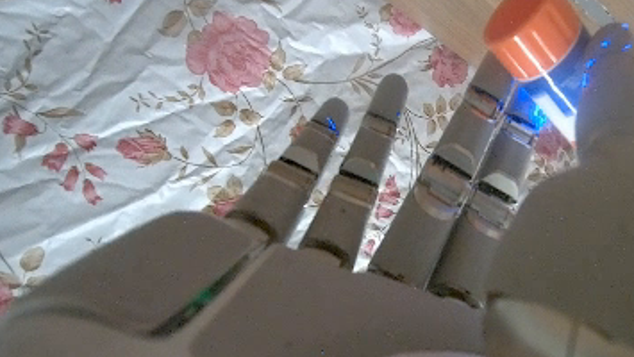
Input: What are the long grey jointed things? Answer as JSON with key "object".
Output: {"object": "robot fingers"}
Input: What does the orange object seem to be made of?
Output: Plastic
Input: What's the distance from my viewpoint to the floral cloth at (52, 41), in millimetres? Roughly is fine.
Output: Roughly 448 mm.
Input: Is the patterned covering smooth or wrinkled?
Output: Wrinkled
